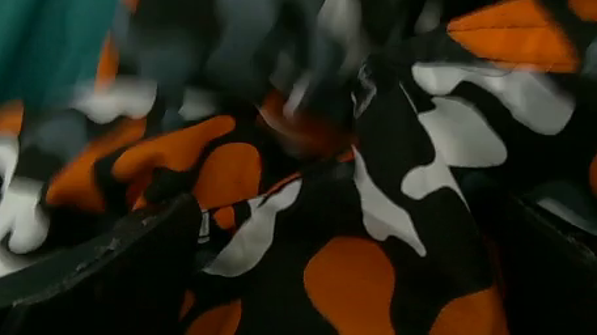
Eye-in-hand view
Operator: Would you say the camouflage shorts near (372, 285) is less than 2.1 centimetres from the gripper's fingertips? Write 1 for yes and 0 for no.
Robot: 0
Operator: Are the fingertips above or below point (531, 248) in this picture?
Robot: above
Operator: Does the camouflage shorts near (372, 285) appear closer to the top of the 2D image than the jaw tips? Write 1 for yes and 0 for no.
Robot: 0
